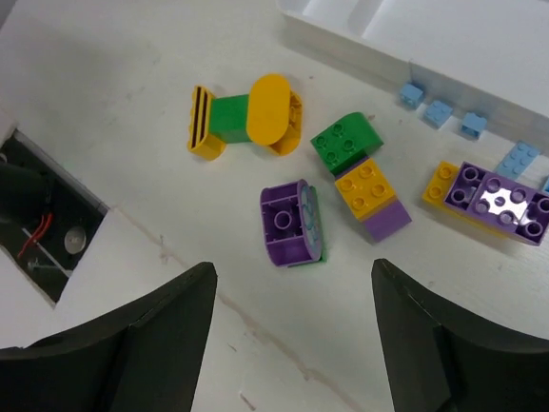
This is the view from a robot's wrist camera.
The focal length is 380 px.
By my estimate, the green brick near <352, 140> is 28.4 cm from the camera.
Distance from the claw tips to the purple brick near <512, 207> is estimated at 16.2 cm.
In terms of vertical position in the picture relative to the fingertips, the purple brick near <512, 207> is further up.
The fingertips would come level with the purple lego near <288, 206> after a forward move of 10.7 cm.
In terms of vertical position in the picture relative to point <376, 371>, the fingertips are further up.
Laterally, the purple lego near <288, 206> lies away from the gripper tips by 0.7 cm to the left.
